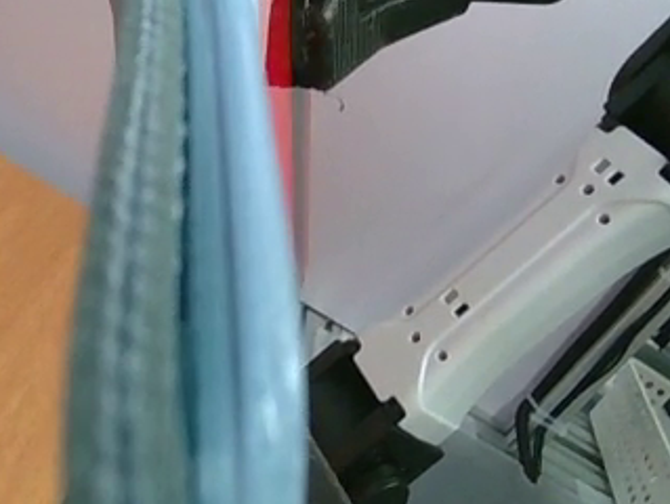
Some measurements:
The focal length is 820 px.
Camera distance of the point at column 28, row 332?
56.8 cm.
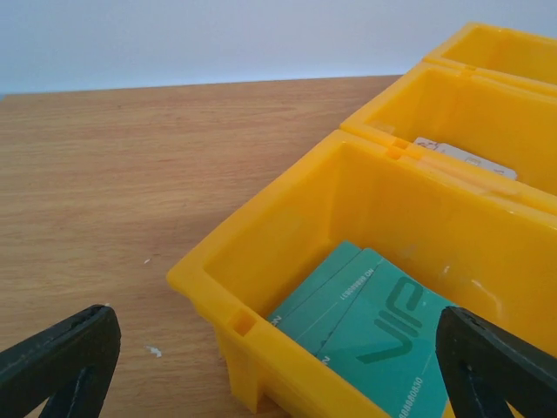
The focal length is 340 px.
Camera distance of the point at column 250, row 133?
31.9 cm.
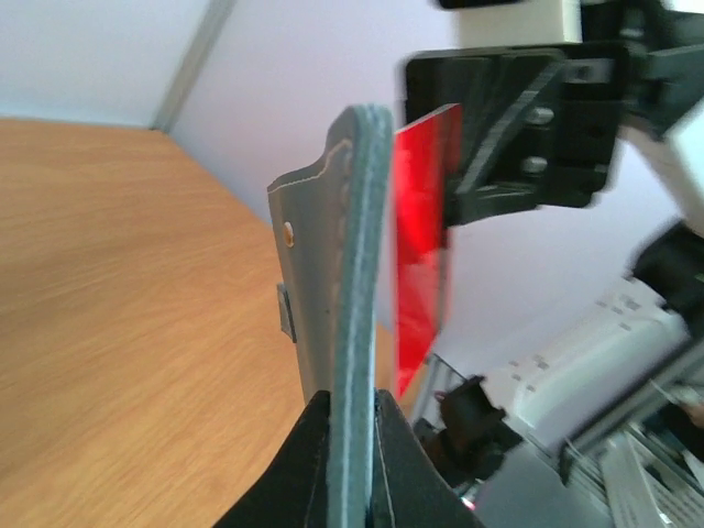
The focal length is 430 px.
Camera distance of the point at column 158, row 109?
86.7 cm.
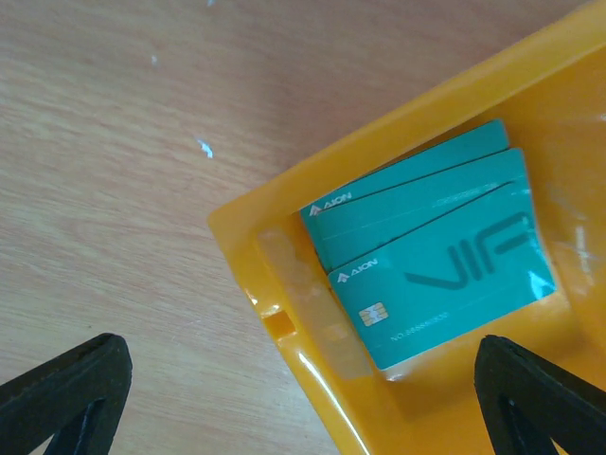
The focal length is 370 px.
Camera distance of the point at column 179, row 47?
15.6 cm.
